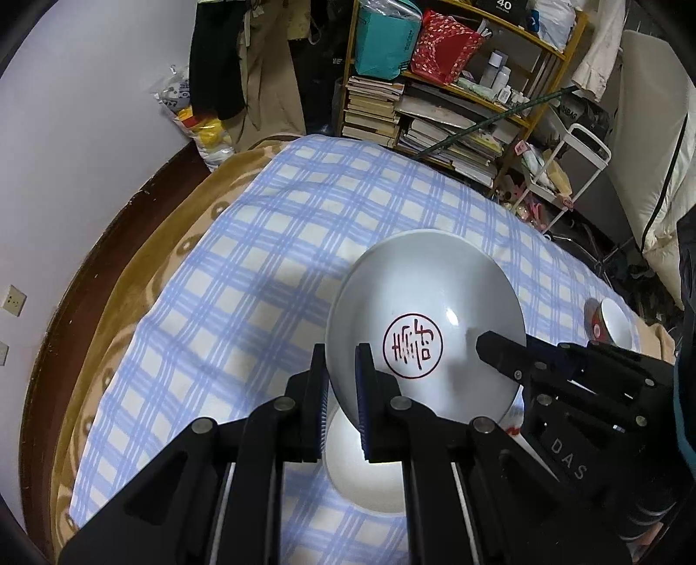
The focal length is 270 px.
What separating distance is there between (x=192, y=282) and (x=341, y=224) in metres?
0.200

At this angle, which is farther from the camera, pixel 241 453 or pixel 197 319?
pixel 197 319

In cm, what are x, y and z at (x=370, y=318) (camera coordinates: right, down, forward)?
(1.5, 2.0, 15.0)

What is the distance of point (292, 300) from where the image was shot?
282mm

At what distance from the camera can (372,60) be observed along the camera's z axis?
2.076ft

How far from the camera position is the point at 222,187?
15.84 inches

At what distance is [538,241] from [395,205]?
27.1 cm

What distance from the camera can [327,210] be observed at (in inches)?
13.53

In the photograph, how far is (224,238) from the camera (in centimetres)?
31.9

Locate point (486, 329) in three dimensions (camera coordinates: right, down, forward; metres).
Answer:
(0.087, 0.028, 0.147)

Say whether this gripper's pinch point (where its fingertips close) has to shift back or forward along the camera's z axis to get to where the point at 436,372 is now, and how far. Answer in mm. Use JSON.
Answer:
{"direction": "forward", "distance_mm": 23}

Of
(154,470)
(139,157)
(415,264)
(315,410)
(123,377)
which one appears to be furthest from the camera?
(139,157)

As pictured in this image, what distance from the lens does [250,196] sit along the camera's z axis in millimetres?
360

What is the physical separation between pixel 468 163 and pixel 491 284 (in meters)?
1.007

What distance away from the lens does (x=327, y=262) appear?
12.09 inches

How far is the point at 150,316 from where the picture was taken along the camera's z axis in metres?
0.260

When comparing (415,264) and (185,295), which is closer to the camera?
(415,264)

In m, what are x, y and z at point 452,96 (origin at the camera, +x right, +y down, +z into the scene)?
(0.378, -0.652, 0.715)

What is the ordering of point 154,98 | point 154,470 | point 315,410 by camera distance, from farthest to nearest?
point 154,98, point 315,410, point 154,470

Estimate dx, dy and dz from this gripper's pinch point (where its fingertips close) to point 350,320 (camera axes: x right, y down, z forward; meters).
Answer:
(0.003, -0.016, 0.006)

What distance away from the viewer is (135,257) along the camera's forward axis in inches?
14.80

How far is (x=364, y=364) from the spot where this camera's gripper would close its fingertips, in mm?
31

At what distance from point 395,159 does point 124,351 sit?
1.642 feet

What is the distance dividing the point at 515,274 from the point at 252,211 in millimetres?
380

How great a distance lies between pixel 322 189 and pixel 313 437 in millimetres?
346

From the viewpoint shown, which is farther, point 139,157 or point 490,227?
point 139,157

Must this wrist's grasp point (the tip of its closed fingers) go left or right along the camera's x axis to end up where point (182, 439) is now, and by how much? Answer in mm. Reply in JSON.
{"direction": "left", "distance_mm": 46}
